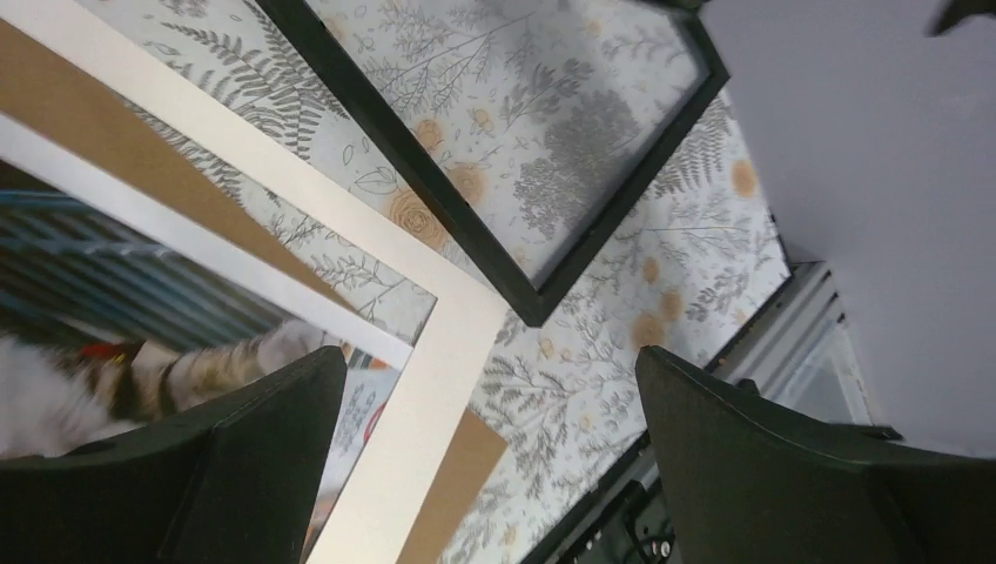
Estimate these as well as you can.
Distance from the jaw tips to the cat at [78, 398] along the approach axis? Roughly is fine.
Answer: 23 millimetres
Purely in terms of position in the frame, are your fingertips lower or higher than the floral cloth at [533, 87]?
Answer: lower
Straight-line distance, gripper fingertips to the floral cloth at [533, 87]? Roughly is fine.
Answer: 282 millimetres
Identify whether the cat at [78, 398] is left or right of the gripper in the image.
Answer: left
